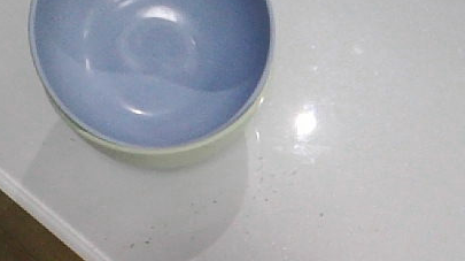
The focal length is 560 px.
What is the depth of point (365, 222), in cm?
34.3
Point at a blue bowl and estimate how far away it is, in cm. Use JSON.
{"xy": [150, 18], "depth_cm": 36.7}
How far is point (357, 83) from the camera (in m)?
0.387
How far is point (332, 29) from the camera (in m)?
0.408
